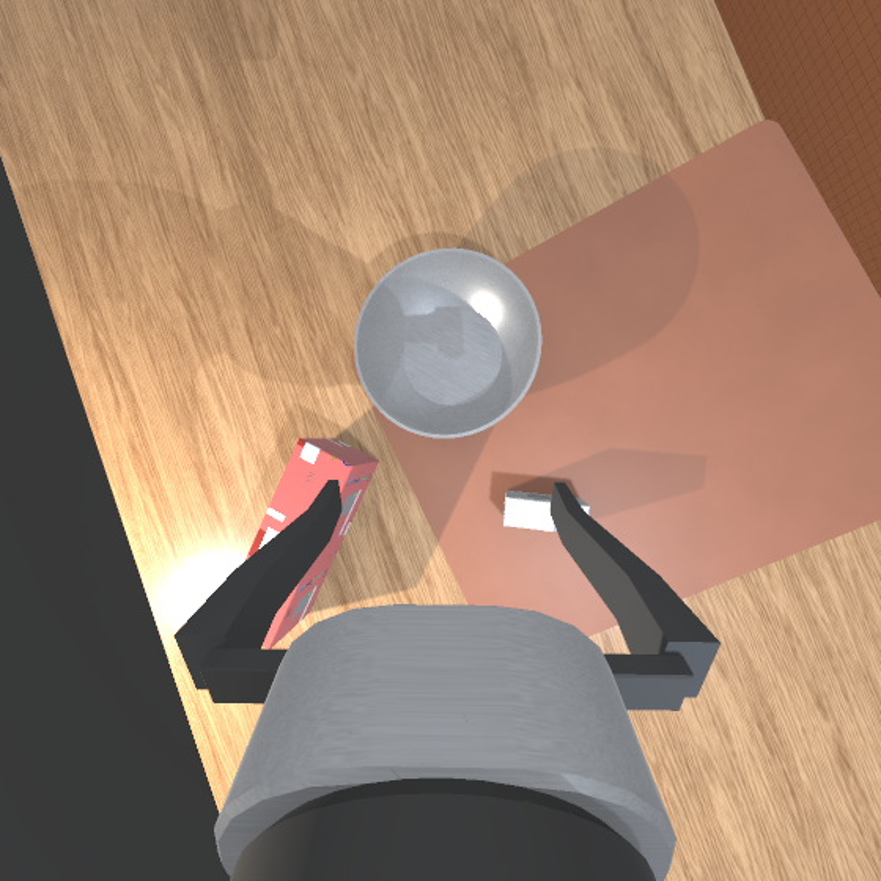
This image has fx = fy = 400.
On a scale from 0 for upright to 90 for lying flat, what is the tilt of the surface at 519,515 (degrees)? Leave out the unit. 90
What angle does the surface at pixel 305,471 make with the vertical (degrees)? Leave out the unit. 90
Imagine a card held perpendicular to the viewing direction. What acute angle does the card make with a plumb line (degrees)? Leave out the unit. 81
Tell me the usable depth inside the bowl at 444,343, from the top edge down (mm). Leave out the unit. 48
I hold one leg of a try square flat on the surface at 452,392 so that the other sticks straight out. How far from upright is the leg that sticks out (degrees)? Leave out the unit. 0
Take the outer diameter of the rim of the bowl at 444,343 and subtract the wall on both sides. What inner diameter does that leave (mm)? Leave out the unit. 140
